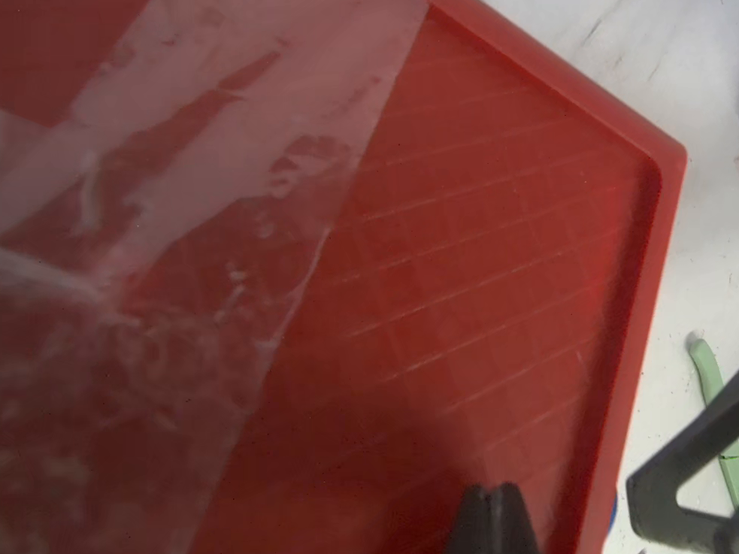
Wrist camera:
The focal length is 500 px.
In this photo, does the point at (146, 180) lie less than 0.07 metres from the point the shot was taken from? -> no
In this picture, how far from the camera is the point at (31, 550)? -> Looks like 86 millimetres.
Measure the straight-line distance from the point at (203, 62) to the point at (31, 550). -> My estimate is 75 millimetres.
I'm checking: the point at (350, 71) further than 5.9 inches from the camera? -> no
